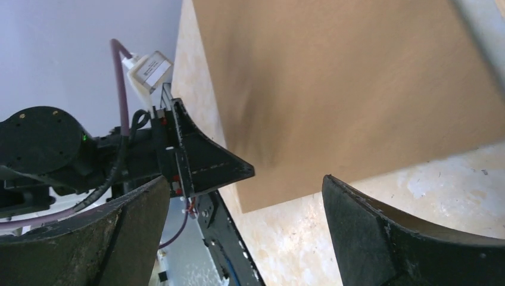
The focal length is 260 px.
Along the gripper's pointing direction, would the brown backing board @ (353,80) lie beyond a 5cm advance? yes
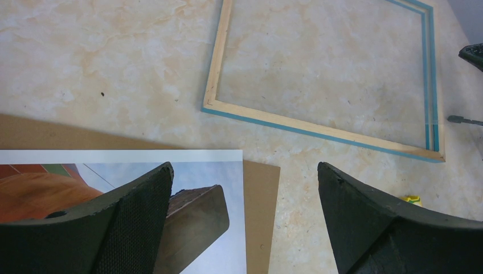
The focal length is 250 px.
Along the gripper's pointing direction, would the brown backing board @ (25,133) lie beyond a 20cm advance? no
